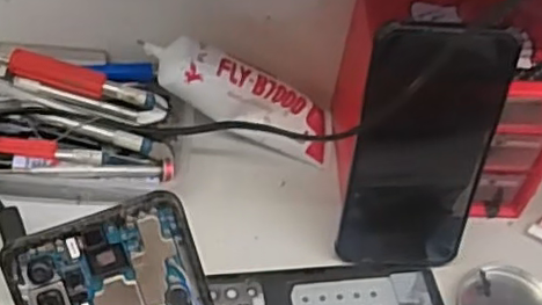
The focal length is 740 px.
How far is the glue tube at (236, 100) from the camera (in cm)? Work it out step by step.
Edge pixels: (143, 43), (326, 133)
Real size ≈ 14.5 cm
Size in the image = √((326 − 143)² + (133 − 43)²) = 204 px
Distance = focal length × real size ÷ size in the image = 740 × 14.5 ÷ 204 = 52.6 cm
